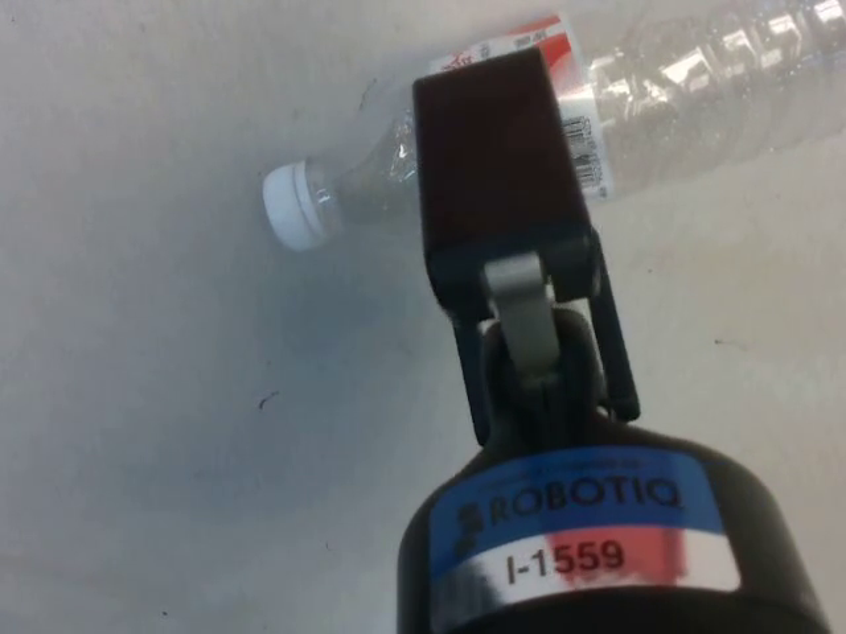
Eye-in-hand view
**open gripper how much for the white cap? Tell me briefly.**
I'd estimate 18mm.

**How far away from the viewer does the bottle at 670,99 sit? Tell me briefly.**
Roughly 250mm.

**what length is the white cap
Tell me briefly.**
Maybe 31mm.

**What is the distance between the camera and the white cap? Tell me briefly.**
289mm from the camera.

